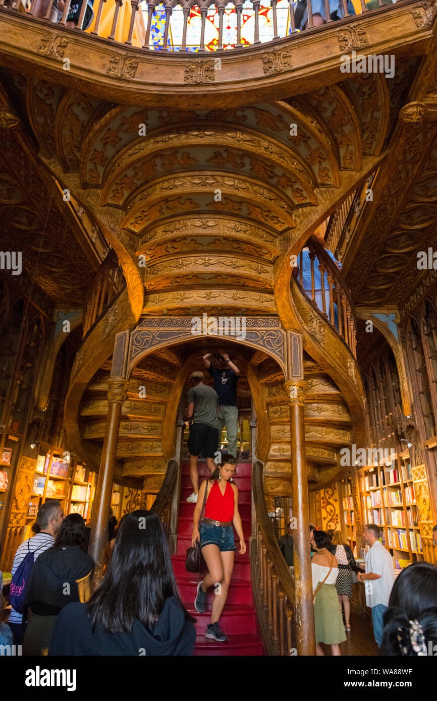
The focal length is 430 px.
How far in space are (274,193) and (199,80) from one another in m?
1.08

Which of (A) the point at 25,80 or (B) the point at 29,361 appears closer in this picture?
(A) the point at 25,80

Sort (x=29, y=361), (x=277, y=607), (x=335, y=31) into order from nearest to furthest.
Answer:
(x=335, y=31)
(x=277, y=607)
(x=29, y=361)

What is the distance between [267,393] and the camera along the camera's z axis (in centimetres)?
540

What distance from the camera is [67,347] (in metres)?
8.30

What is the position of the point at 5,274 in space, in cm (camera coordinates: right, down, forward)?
(-314, -112, 634)

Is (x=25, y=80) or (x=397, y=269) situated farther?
(x=397, y=269)

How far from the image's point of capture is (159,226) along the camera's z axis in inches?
160

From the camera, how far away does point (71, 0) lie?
369 centimetres

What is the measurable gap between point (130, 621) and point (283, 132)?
3.44 metres

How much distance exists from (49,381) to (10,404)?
97 cm

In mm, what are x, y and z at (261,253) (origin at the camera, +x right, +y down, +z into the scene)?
(410, -930, 4133)

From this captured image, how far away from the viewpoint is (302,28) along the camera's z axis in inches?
138

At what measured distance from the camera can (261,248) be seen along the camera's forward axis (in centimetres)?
405

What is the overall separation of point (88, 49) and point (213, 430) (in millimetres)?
3632

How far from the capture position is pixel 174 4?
3.37m

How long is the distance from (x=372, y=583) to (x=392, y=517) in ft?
13.1

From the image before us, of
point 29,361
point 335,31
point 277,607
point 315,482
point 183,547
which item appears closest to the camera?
point 335,31

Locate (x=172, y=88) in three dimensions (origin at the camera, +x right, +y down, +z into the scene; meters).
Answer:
(-0.33, -1.89, 3.09)

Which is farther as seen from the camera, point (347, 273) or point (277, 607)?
point (347, 273)

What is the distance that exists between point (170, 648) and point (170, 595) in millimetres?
137

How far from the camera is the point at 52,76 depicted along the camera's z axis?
9.89ft

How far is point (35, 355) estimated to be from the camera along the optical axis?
23.8ft
